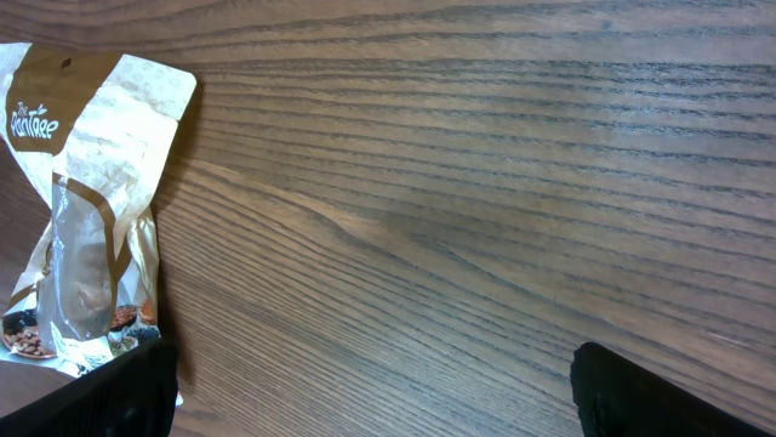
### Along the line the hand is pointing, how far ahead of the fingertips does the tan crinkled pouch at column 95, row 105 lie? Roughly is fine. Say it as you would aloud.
Fourteen centimetres

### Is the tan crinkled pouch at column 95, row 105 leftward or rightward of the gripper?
Left

